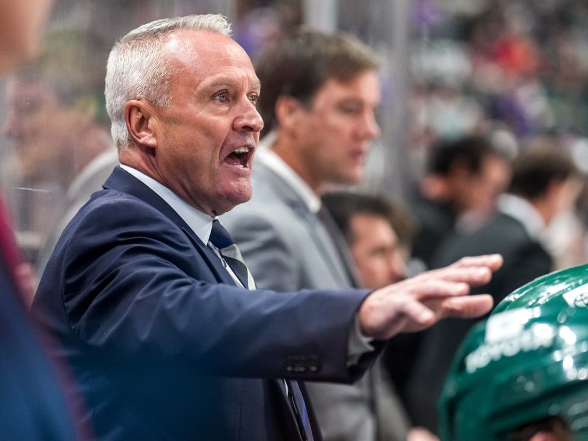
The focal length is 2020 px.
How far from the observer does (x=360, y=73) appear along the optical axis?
5.79 m

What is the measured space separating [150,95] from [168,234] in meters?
0.38

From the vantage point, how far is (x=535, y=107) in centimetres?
2059

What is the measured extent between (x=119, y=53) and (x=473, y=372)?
0.95m

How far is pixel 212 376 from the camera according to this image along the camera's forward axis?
277 cm

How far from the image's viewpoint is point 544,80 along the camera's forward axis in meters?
21.4

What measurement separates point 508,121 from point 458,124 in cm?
162

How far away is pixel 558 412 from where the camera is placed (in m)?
2.58

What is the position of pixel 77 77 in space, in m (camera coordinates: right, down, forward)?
(-0.54, -0.36, 5.06)

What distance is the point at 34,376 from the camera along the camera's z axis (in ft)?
5.38

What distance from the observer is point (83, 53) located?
500cm

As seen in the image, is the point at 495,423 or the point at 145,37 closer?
the point at 495,423

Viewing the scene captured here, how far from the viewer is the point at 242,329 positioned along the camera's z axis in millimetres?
2459

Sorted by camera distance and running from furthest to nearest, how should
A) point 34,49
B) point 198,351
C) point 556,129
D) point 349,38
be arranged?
point 556,129 > point 349,38 > point 198,351 > point 34,49

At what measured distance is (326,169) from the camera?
222 inches

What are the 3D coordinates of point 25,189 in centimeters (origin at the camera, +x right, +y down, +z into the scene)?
(-53, -6, 397)

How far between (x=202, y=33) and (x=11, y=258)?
64.4 inches

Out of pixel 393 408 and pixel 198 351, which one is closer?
pixel 198 351

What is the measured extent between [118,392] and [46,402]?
3.90 ft

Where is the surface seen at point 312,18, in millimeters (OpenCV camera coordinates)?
(89, -965, 9672)

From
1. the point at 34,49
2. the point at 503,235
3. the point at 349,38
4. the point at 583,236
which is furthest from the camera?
the point at 583,236

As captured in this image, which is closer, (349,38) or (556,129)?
(349,38)

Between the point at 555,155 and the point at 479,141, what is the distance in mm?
1802
